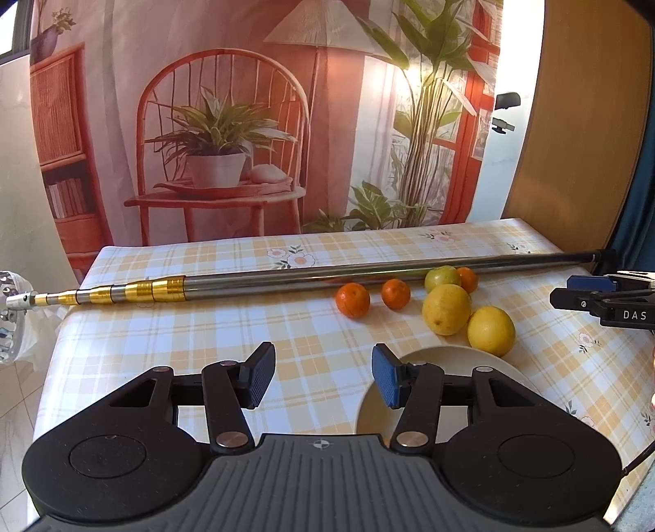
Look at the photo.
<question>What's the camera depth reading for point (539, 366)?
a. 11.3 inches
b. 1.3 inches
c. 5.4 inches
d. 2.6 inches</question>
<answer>a</answer>
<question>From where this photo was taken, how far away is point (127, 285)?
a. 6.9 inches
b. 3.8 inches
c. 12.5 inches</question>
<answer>c</answer>
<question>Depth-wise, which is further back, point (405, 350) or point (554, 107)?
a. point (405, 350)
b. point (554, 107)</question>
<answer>b</answer>
